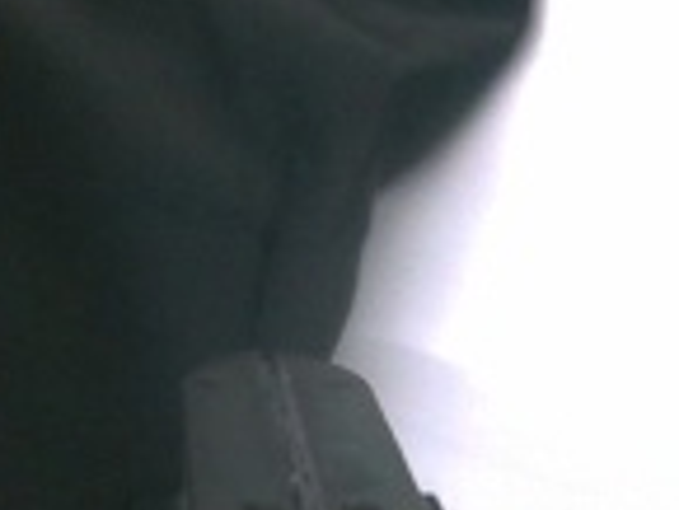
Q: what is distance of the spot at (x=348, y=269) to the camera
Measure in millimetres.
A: 135
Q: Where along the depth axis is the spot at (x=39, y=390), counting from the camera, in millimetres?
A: 127
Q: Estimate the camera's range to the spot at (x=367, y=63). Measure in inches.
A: 6.0
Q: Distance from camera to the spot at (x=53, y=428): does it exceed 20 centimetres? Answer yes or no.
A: No
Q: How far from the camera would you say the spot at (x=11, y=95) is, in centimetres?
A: 14.8
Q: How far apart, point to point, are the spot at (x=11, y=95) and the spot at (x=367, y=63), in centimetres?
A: 5.2
